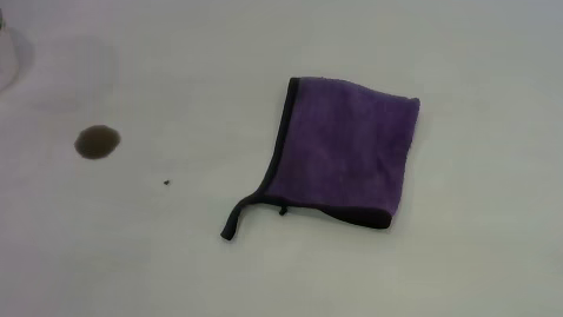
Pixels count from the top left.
The span of the stain from edge to edge is 34 millimeters.
A string stretched from the stain at (x=97, y=143) to the rag at (x=342, y=153) would measure 200 millimeters.
From the lens, the rag is about 572 millimeters away.
